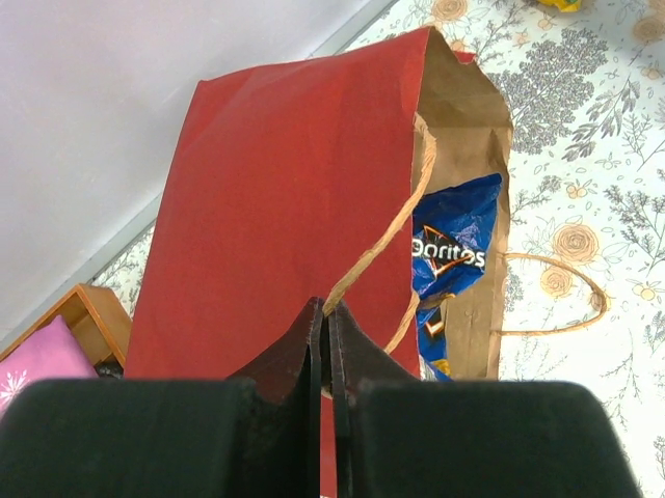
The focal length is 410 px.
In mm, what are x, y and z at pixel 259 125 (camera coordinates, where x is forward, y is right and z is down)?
(225, -42, -72)

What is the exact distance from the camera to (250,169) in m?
0.221

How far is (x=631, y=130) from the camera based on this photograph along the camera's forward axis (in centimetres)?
38.7

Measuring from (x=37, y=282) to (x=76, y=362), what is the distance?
0.167 metres

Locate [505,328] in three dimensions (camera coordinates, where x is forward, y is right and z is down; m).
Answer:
(0.371, 0.158, 0.068)

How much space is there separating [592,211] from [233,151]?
0.336 metres

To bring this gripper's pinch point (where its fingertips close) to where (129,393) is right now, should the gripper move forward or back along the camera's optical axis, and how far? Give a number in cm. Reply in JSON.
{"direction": "back", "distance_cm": 11.5}

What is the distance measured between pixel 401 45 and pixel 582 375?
321 mm

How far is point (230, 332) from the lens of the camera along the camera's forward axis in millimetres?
215

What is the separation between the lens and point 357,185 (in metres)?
0.179

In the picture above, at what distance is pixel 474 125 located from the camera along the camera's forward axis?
0.331 metres

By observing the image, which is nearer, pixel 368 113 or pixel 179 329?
pixel 368 113

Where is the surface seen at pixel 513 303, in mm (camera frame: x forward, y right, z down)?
(374, 167, 45)

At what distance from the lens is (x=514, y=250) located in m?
0.385

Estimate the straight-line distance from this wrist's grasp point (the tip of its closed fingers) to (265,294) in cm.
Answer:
6.3

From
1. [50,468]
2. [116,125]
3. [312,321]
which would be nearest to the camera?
[50,468]

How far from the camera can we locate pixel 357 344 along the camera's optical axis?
0.096 meters

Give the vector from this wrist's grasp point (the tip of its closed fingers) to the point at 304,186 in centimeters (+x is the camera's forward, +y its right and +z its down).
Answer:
(4.9, -1.1, -5.2)

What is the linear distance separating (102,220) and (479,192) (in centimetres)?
41.3

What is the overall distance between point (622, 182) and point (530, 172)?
0.269ft

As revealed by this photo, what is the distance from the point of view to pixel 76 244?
466mm

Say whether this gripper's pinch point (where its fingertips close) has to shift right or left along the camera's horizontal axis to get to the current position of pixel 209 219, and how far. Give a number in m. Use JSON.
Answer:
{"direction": "left", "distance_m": 0.069}

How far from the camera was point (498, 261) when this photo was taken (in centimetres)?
36.7

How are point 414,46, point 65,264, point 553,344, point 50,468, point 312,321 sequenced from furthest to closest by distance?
1. point 65,264
2. point 553,344
3. point 414,46
4. point 312,321
5. point 50,468

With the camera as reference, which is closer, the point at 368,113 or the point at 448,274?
the point at 368,113

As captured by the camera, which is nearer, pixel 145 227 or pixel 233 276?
pixel 233 276

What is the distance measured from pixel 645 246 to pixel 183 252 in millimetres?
391
